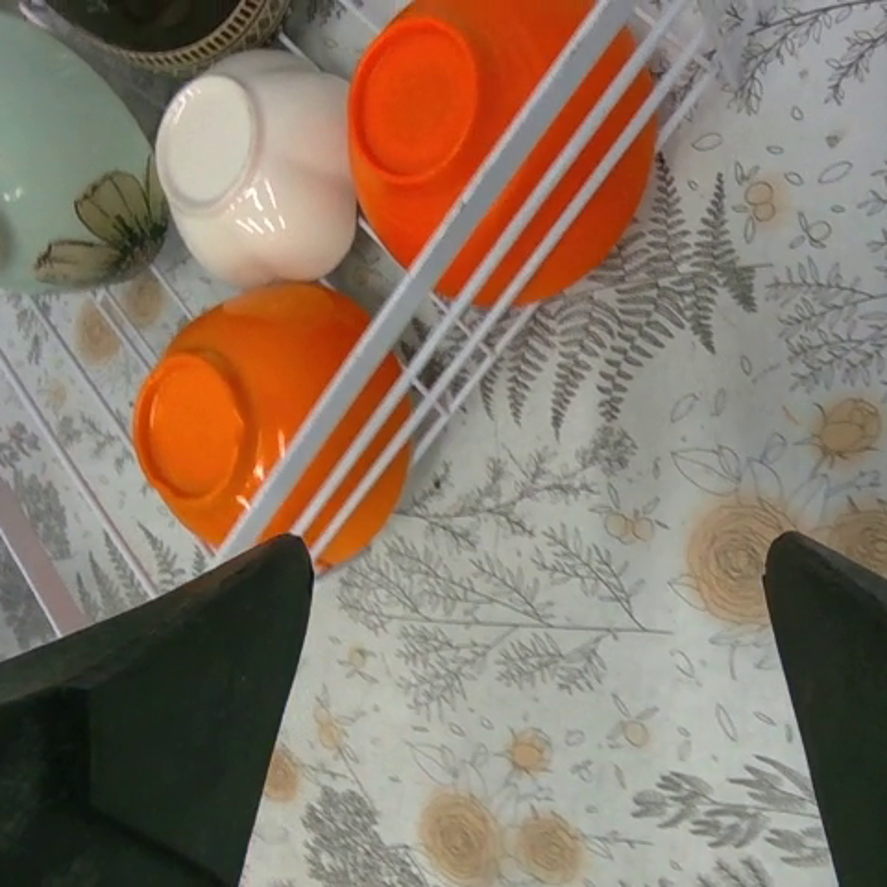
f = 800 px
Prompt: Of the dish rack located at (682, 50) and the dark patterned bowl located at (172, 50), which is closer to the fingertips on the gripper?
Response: The dish rack.

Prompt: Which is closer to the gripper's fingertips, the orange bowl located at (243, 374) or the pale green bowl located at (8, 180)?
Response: The orange bowl.

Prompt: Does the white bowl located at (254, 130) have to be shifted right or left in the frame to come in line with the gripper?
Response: Right.

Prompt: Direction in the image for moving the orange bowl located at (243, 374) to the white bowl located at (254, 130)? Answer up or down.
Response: Up.

